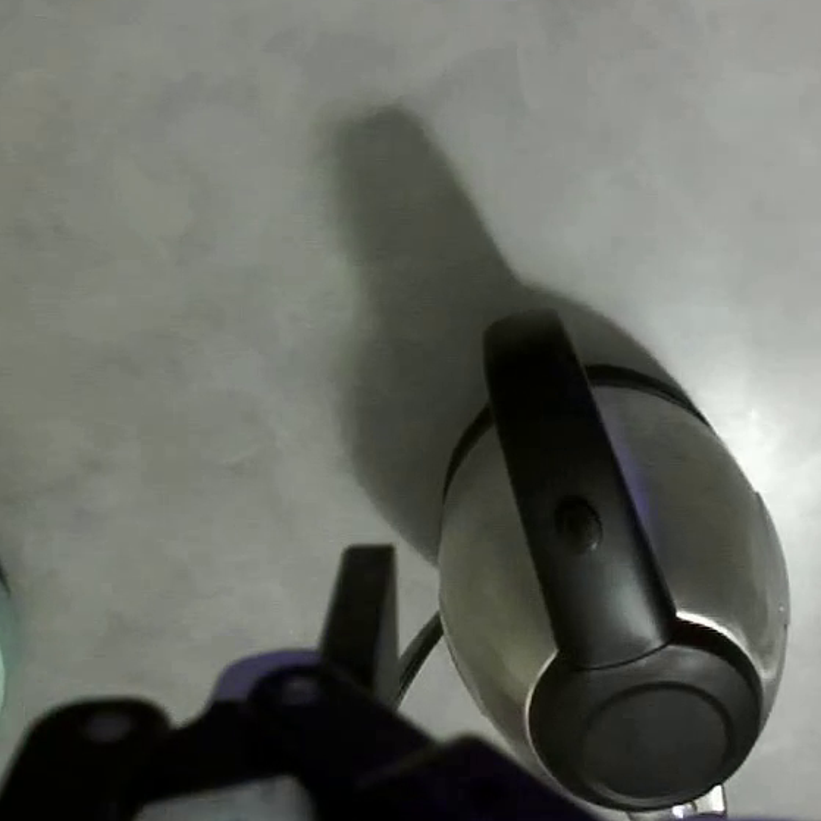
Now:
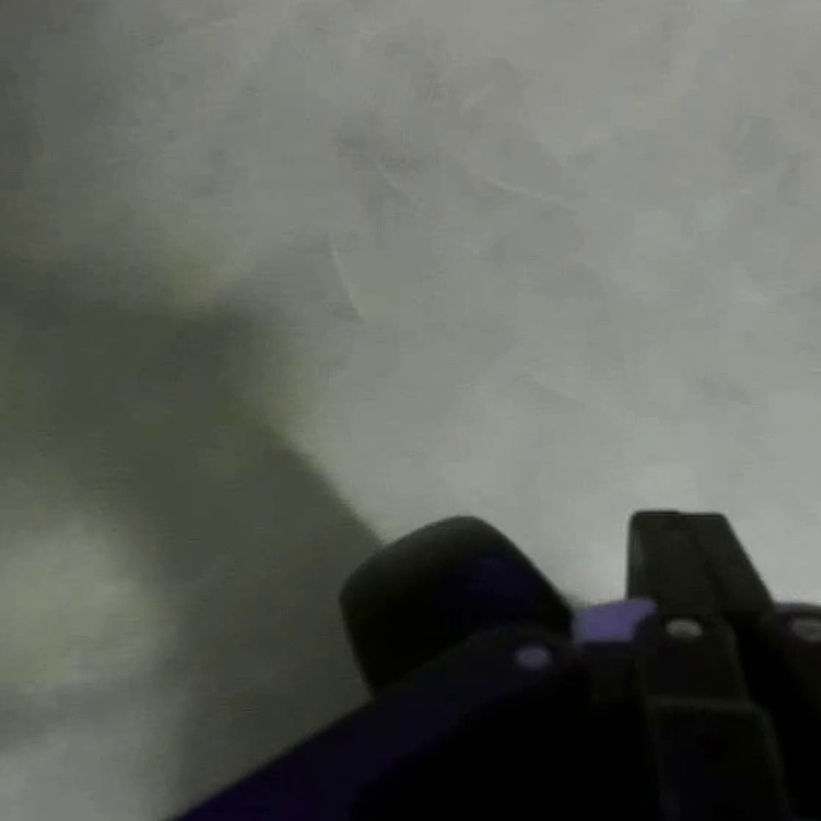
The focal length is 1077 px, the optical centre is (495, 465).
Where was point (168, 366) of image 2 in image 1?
[393, 118]
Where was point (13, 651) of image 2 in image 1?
[269, 285]
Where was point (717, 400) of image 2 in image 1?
[759, 218]
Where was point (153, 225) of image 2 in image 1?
[399, 13]
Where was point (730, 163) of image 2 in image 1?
out of view
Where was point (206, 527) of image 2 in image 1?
[399, 233]
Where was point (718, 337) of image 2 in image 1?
[774, 173]
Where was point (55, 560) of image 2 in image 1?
[302, 233]
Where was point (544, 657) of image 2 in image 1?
on the gripper
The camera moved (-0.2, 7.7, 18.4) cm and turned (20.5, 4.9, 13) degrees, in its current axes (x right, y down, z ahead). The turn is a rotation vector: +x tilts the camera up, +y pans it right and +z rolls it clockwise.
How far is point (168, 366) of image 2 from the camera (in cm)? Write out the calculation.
Match in image 1: (393, 118)
Lens distortion: small
Without the rotation = (393, 118) rotated by (-20.5, -4.9, -13) degrees = (275, 551)
Parallax in y = 551 - 366 = 185 px
Pixels from centre = 551 - 465 = 86 px
Depth = (focal length * move down - pixels from centre * move ahead) / parallax = (1077 * 7.7 - 86 * 18.4) / 185 = (8292.9 - 1582.4) / 185 = 6710.5 / 185 = 36.3 cm
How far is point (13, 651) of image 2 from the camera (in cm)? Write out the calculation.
Match in image 1: (269, 285)
Lens distortion: small
Without the rotation = (269, 285) rotated by (-20.5, -4.9, -13) degrees = (176, 741)
Parallax in x = 176 - 13 = 163 px
Pixels from centre = 176 - 495 = -319 px
Depth = (focal length * move right - pixels from centre * move ahead) / parallax = (1077 * (-0.2) - (-319) * 18.4) / 163 = (-215.4 - (-5869.6)) / 163 = 5654.2 / 163 = 34.7 cm
